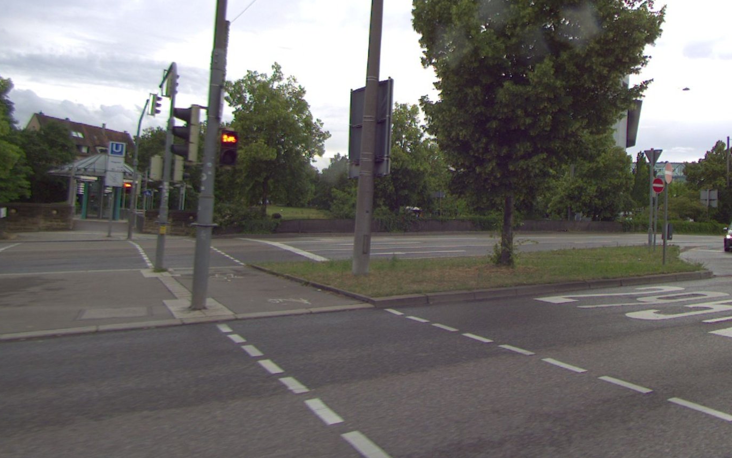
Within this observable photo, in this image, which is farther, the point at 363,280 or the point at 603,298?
the point at 363,280

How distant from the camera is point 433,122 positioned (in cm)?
1372

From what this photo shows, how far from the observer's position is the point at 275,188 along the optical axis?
3441 cm

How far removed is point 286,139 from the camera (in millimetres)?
30434

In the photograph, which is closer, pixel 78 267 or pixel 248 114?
pixel 78 267

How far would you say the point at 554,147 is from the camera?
13000 mm

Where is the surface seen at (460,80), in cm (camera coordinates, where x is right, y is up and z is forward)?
(220, 333, 1202)

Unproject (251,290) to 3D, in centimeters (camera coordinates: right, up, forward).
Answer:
(-217, -111, 1043)

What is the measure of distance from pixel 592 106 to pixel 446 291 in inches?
219

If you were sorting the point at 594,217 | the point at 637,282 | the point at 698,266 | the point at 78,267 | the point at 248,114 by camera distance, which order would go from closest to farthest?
the point at 637,282 < the point at 698,266 < the point at 78,267 < the point at 248,114 < the point at 594,217

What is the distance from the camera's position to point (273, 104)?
2880 cm

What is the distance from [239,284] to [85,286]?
2.88 metres

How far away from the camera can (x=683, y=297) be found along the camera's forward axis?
30.3 feet

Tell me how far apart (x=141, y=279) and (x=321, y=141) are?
21079 mm

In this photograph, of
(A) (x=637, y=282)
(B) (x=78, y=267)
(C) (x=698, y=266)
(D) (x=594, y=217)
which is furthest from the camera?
(D) (x=594, y=217)

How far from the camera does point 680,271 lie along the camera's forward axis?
12.3 meters

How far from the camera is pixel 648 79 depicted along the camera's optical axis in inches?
428

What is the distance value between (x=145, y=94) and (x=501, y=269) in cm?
1746

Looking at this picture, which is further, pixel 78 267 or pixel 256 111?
pixel 256 111

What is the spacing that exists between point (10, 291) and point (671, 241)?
2464cm

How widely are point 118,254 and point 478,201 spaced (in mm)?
12012

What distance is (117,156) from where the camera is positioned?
2837 centimetres

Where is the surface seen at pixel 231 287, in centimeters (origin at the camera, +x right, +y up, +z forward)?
(-266, -111, 1088)
